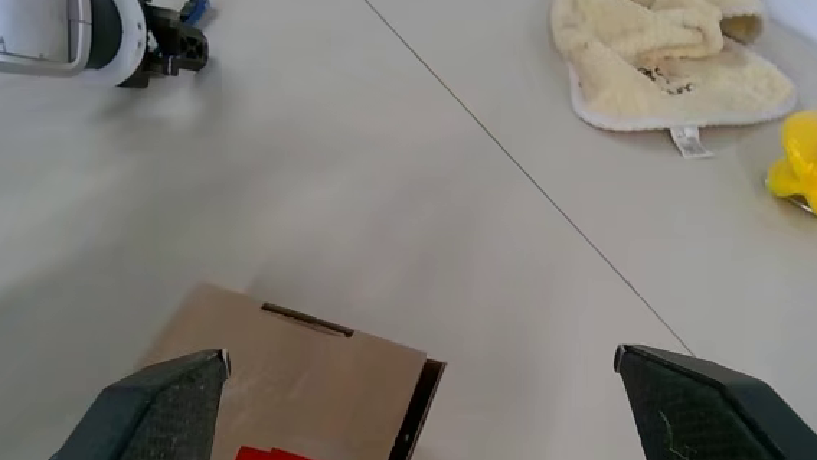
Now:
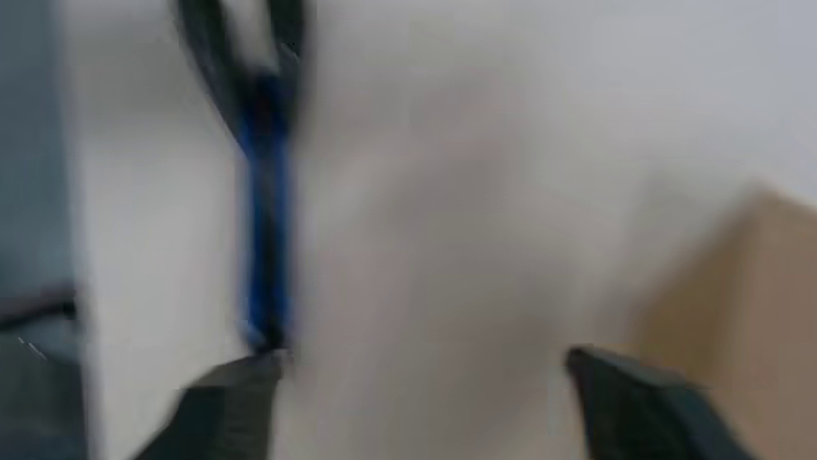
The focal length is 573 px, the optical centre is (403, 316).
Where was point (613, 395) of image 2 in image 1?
on the gripper
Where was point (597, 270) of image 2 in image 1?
hidden
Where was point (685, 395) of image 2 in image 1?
on the gripper
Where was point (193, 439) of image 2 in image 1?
on the gripper
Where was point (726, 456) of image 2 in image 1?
on the gripper
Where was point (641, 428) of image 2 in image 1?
on the gripper
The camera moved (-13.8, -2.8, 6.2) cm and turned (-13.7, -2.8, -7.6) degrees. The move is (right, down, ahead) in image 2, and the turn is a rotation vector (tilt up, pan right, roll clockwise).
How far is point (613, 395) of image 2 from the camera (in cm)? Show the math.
Match in image 1: it moves with the camera, so can't triangulate
Depth ~ 8.4 cm
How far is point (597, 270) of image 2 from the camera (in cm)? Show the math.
Match in image 1: hidden, so can't triangulate
Depth ~ 19.3 cm
